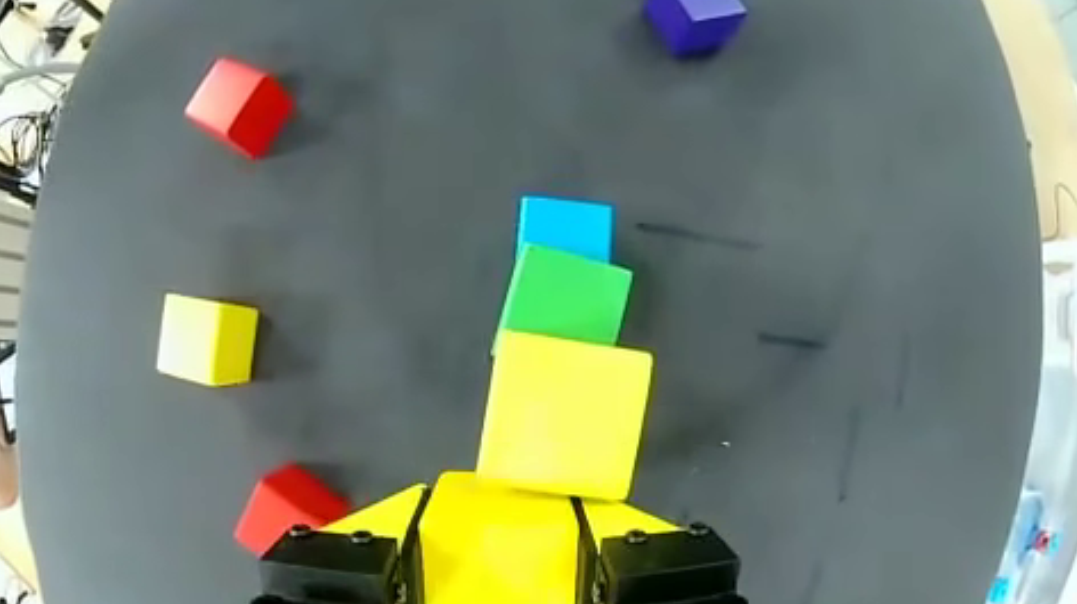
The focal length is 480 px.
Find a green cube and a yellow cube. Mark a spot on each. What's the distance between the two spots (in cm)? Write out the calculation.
Green cube: at (564, 297), depth ≈ 11.8 cm
Yellow cube: at (564, 400), depth ≈ 8.8 cm
Difference in the image plane ≈ 2.0 cm
Depth difference = 11.8 - 8.8 = 3.0 cm
Straight-line distance = √(difference in the image plane² + depth difference²) = √(2.0² + 3.0²) = 3.6 cm
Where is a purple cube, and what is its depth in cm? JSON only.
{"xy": [692, 7], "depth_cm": 15.6}
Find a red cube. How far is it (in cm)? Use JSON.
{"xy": [240, 105], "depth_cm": 15.1}
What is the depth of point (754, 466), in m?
0.18
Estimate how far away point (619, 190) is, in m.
0.18
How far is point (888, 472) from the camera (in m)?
0.18
